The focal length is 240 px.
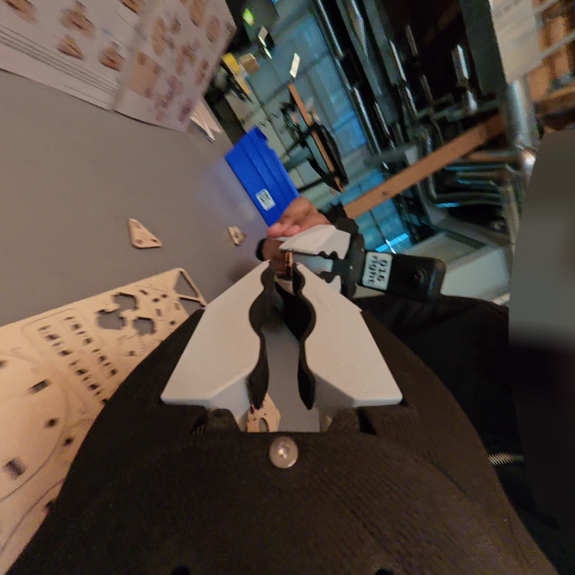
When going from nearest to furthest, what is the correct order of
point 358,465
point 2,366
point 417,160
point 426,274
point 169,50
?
1. point 358,465
2. point 2,366
3. point 426,274
4. point 169,50
5. point 417,160

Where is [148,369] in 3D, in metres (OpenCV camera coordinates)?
(-0.041, 0.024, 0.072)

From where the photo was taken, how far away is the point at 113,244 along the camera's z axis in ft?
0.572

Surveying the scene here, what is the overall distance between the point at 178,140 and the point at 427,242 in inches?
177.38

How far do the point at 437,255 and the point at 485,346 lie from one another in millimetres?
3914

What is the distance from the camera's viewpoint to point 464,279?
3.014 metres

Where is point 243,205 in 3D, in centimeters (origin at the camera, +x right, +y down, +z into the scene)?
(-9.6, -18.0, 53.0)

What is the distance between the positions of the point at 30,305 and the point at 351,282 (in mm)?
237

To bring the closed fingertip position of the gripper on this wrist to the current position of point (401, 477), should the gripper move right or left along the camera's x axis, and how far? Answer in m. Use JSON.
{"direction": "right", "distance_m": 0.022}

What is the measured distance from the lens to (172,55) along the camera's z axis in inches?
11.10

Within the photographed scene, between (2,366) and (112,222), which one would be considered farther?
(112,222)

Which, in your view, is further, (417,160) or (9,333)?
(417,160)

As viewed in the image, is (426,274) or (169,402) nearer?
(169,402)

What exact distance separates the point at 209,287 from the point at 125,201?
0.347 ft

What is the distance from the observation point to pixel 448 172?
141.56 inches

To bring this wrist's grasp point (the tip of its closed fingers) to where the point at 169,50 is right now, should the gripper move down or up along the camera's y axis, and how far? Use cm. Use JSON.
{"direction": "up", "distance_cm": 25.3}

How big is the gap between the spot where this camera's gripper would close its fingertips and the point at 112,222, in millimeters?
141

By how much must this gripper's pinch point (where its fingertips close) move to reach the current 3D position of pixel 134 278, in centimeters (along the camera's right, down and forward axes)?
(-11.2, 0.8, 2.4)

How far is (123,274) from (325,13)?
6.757 m

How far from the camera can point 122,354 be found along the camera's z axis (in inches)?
5.51

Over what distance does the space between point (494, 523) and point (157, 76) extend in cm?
41.8

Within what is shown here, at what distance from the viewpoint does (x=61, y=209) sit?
152mm

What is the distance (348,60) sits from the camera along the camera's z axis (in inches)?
196.50

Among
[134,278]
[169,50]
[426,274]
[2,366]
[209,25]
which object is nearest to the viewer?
[2,366]

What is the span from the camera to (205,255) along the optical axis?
0.283 metres

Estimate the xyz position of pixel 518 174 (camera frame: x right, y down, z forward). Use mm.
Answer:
(2069, -1010, 2160)

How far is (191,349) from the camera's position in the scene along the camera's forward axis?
3.09 inches
